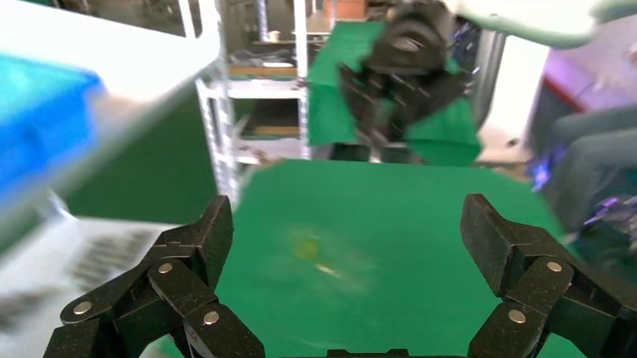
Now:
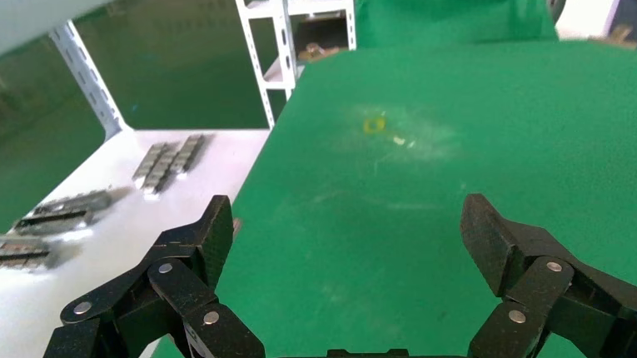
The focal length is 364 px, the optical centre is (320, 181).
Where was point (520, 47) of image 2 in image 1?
[441, 170]
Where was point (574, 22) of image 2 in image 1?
[499, 120]
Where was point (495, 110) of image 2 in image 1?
[413, 239]
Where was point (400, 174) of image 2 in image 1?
[323, 308]
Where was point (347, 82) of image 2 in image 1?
[287, 197]
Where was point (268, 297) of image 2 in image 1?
out of view
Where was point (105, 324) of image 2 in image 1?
on the gripper
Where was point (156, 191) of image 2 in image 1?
hidden
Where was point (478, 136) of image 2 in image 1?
[396, 267]
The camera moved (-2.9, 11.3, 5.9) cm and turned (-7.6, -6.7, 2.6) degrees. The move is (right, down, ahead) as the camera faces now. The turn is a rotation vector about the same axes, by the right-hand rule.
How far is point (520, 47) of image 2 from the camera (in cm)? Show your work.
In image 1: (441, 170)
Lens distortion: small
With the camera's turn undone = (441, 170) rotated by (7.6, 6.7, -2.6) degrees = (491, 113)
Parallax in y = 113 - 47 = 66 px
Pixels from centre = 113 - 181 = -68 px
Depth = (focal length · move down - pixels from centre · move ahead) / parallax = (364 · 11.3 - (-68) · 5.9) / 66 = (4113.2 - (-401.2)) / 66 = 4514.4 / 66 = 68.4 cm
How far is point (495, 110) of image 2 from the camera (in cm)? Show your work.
In image 1: (413, 239)
Lens distortion: small
With the camera's turn undone = (413, 239) rotated by (7.6, 6.7, -2.6) degrees = (460, 186)
Parallax in y = 186 - 110 = 76 px
Pixels from centre = 186 - 181 = 5 px
Depth = (focal length · move down - pixels from centre · move ahead) / parallax = (364 · 11.3 - 5 · 5.9) / 76 = (4113.2 - 29.5) / 76 = 4083.7 / 76 = 53.7 cm
